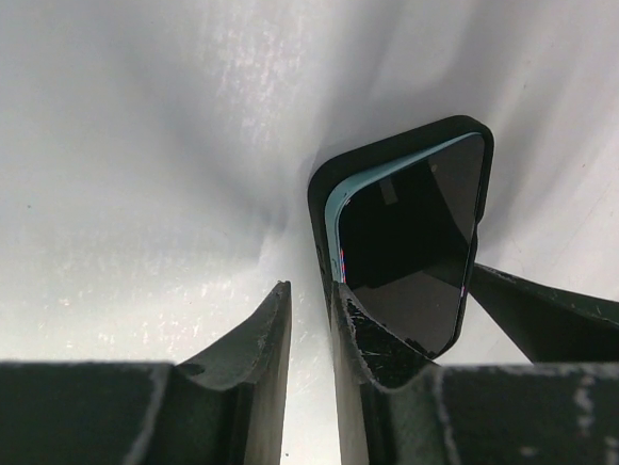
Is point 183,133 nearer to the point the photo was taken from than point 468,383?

nope

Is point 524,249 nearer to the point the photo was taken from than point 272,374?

nope

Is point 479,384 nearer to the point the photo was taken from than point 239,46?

yep

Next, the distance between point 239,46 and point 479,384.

roughly 10.4 centimeters

